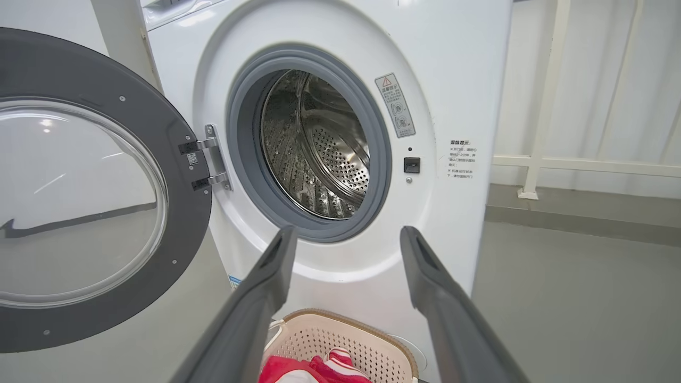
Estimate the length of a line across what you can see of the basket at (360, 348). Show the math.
True size ~ 28.4 cm
Edges: (275, 334), (413, 357)
Apparent size = sqrt((413 - 275)**2 + (357 - 334)**2) = 140 px
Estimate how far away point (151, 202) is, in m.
0.464
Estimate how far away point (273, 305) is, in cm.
8.4
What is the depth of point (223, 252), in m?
0.689
